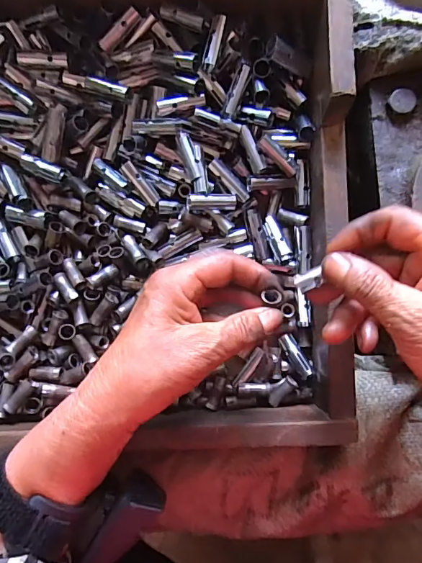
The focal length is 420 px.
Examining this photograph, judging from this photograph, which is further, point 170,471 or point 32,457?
point 170,471

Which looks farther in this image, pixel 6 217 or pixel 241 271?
pixel 6 217

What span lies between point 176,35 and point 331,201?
166 mm

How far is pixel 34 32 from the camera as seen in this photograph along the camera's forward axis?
31.2 cm

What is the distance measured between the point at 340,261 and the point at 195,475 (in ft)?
0.688

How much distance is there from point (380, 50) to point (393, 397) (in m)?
0.253

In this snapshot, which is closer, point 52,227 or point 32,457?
point 32,457

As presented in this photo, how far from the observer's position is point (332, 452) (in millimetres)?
311

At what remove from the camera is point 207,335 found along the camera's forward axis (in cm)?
23.5

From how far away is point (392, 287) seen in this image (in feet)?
0.722

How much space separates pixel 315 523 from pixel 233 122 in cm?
31.4

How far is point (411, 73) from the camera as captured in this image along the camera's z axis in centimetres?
29.9

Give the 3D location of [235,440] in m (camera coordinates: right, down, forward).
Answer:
(0.016, 0.108, 0.282)

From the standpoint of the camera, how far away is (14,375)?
30.5 cm

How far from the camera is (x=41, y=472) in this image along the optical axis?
225mm

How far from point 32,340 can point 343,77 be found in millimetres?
288

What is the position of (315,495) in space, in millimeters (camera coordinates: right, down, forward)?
(78, 160, 311)

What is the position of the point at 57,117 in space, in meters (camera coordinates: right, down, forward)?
(-0.114, -0.122, 0.309)

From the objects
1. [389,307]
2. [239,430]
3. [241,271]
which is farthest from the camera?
[239,430]

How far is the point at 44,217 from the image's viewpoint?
1.047 feet

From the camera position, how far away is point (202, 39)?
11.87 inches

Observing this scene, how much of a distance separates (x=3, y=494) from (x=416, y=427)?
284 mm

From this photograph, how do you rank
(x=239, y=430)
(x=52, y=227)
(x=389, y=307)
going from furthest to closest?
(x=52, y=227)
(x=239, y=430)
(x=389, y=307)
